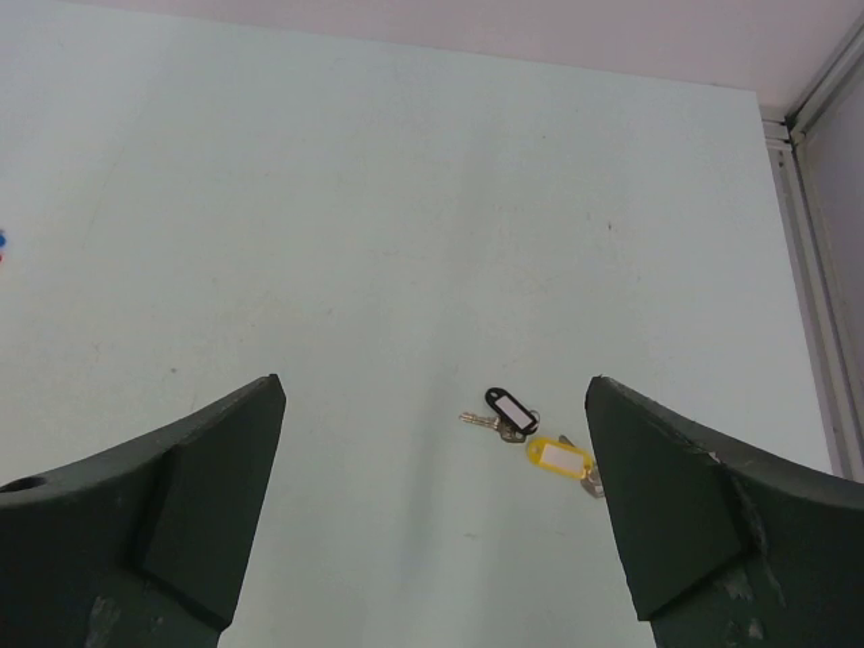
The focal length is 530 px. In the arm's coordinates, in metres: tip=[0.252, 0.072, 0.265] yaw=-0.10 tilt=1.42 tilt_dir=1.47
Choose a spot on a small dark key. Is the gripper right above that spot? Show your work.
Small dark key: pixel (508, 408)
Where the gripper would land: (431, 535)
Gap right in the picture ≈ 0.059 m
Gap up in the picture ≈ 0.093 m
Picture right, in the arm's axes = (cos(yaw), sin(yaw)) = (cos(-0.10), sin(-0.10)) = (0.995, -0.100)
Picture up, in the arm's axes = (-sin(yaw), cos(yaw)) = (0.100, 0.995)
Move = gap right · picture right + gap up · picture up = 0.059 · (0.995, -0.100) + 0.093 · (0.100, 0.995) = (0.068, 0.087) m
New position = tip + move = (0.252, 0.072) + (0.068, 0.087) = (0.320, 0.159) m
Distance to move = √(0.068² + 0.087²) = 0.110 m
Lined up (within 0.02 m)? 0.110 ≥ 0.02, so no
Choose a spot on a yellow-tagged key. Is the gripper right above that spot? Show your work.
Yellow-tagged key: pixel (559, 458)
Where the gripper would land: (431, 535)
Gap right in the picture ≈ 0.095 m
Gap up in the picture ≈ 0.054 m
Picture right, in the arm's axes = (cos(yaw), sin(yaw)) = (cos(-0.10), sin(-0.10)) = (0.995, -0.100)
Picture up, in the arm's axes = (-sin(yaw), cos(yaw)) = (0.100, 0.995)
Move = gap right · picture right + gap up · picture up = 0.095 · (0.995, -0.100) + 0.054 · (0.100, 0.995) = (0.100, 0.044) m
New position = tip + move = (0.252, 0.072) + (0.100, 0.044) = (0.352, 0.116) m
Distance to move = √(0.100² + 0.044²) = 0.109 m
Lined up (within 0.02 m)? 0.109 ≥ 0.02, so no
